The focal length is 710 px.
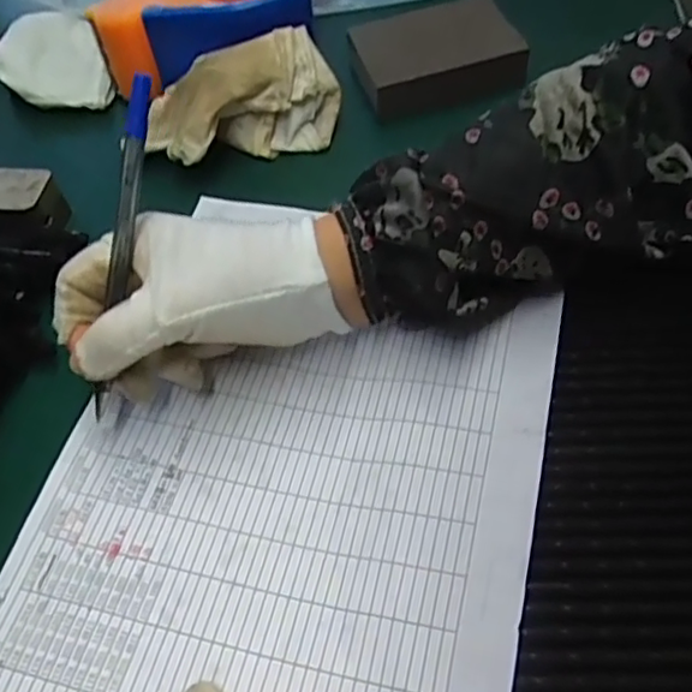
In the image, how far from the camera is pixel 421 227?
270 millimetres

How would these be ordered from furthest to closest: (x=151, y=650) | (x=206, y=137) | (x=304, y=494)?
(x=206, y=137) → (x=304, y=494) → (x=151, y=650)

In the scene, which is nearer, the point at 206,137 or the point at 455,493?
the point at 455,493

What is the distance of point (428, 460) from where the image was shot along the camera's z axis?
296mm

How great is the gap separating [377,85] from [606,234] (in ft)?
0.626

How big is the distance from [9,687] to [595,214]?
0.293m

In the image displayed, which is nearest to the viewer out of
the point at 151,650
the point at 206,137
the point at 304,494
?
the point at 151,650

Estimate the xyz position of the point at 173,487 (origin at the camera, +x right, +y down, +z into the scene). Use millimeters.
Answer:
(-75, 61, 310)

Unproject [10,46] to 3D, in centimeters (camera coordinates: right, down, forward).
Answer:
(-22.7, -20.2, 48.1)

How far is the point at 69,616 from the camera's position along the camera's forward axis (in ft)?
0.922

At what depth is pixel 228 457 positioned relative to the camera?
0.316 metres

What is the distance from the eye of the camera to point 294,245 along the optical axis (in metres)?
0.286

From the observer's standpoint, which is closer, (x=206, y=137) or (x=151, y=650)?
(x=151, y=650)

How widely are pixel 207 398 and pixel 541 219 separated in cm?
16.9

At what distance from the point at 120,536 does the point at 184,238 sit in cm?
12.7

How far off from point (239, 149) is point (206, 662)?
0.955 ft

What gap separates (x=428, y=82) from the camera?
42.5cm

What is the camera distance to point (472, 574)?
0.264m

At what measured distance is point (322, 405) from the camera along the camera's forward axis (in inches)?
12.81

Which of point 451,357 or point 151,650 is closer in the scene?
point 151,650

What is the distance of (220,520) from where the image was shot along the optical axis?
0.298m

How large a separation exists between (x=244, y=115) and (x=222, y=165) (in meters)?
0.031

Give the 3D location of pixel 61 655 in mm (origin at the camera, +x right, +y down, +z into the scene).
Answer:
(-109, 118, 273)
